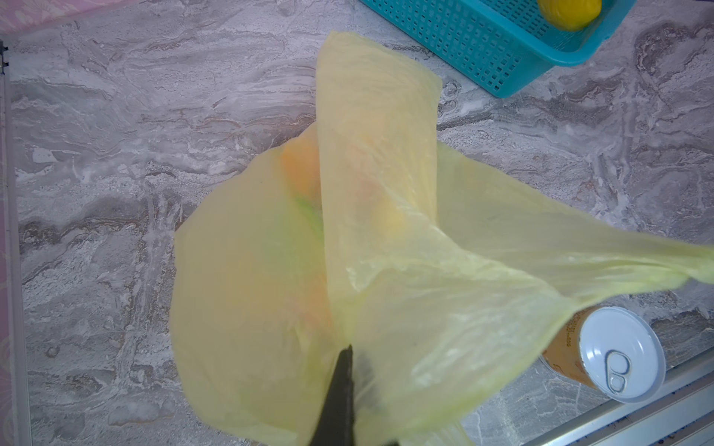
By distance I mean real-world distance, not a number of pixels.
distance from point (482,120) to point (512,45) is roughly 0.09 metres
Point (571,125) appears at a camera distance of 0.34 metres.
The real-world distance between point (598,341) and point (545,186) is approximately 0.18 metres.
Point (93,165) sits 0.33 metres from the camera.
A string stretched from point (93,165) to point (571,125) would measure 0.64 metres.
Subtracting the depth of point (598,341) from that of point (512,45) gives 0.04 metres.
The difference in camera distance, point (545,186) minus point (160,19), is -0.06 metres.
